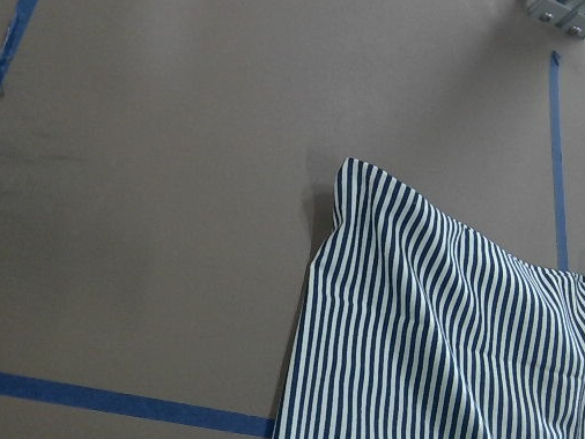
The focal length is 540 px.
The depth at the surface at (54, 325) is 27 centimetres.
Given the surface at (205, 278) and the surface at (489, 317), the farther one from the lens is the surface at (489, 317).
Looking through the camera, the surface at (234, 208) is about 32 centimetres away.
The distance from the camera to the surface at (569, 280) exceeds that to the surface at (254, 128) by 5 centimetres.
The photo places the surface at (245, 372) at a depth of 29 centimetres.
